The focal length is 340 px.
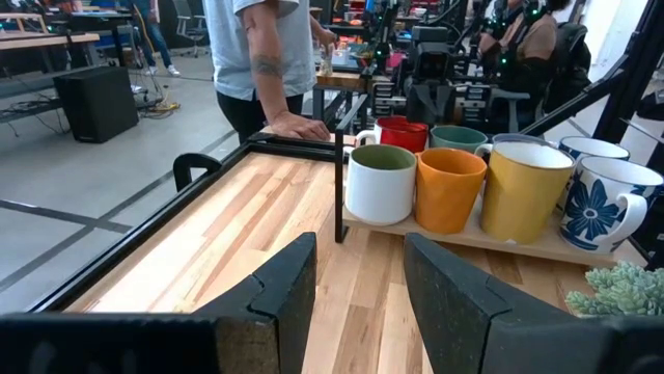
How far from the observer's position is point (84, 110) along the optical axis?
3119mm

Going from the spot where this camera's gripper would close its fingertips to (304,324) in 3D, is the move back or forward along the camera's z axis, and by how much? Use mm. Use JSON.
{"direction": "back", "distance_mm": 25}

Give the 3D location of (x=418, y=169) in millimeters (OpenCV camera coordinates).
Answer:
(113, -27, 450)

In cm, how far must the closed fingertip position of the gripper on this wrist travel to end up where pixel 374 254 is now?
40.1

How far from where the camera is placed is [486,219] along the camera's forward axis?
46.5cm

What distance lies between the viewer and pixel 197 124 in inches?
150.65

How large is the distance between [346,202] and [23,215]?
2612 millimetres

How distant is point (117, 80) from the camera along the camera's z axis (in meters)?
3.394

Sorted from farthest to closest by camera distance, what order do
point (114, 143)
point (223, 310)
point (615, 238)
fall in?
point (114, 143) > point (615, 238) > point (223, 310)

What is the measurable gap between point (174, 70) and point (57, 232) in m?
4.133

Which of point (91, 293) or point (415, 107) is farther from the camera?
point (415, 107)

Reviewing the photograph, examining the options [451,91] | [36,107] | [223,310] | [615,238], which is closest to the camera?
[223,310]

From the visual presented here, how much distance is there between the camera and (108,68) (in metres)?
3.422

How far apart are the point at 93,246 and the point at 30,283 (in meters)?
0.319

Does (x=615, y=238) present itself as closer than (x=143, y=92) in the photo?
Yes

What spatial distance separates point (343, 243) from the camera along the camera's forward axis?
518 millimetres

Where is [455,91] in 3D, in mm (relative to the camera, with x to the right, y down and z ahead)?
(186, -150, 511)

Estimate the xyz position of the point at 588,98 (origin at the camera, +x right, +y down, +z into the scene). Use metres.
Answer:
(0.458, -0.165, 0.596)

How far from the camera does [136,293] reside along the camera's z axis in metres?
0.415

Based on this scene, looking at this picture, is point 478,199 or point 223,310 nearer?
point 223,310

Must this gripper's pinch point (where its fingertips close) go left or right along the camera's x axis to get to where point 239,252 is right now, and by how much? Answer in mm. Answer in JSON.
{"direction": "left", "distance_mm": 149}

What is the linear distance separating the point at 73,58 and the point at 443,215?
4751 mm

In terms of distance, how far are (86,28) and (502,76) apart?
4.466 m

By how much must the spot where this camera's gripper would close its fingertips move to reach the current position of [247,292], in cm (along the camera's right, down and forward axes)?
(-2.7, 0.1, -4.3)

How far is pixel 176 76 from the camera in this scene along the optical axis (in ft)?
17.882

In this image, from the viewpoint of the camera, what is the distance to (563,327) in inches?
1.73

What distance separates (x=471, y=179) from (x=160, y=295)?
413mm
